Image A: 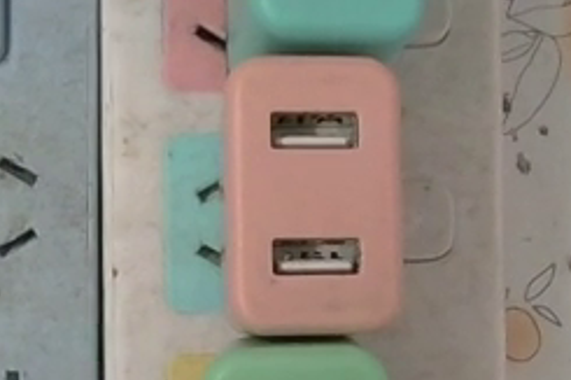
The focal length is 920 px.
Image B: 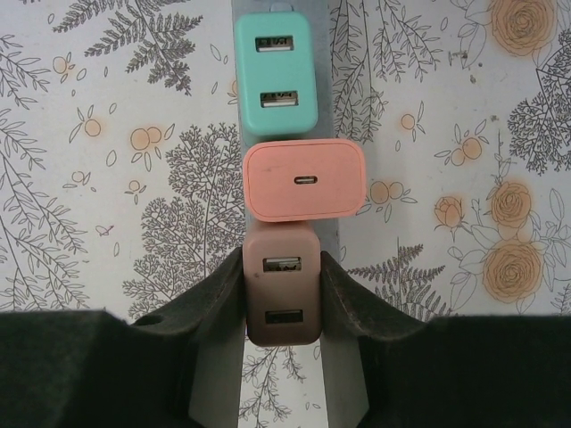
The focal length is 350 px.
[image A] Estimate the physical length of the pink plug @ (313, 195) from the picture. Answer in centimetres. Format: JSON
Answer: {"result_cm": 3.9}
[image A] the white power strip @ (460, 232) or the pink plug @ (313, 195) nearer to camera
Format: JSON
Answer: {"result": "pink plug"}
